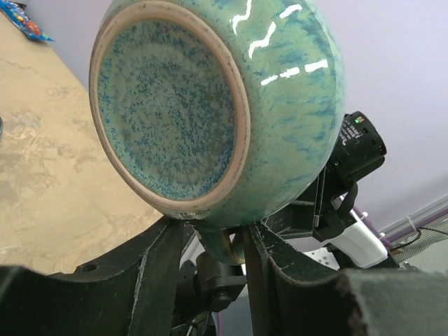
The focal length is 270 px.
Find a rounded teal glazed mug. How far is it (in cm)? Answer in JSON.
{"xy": [217, 94], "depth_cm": 8.1}
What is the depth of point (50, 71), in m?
0.613
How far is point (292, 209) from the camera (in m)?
0.199
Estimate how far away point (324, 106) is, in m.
0.082
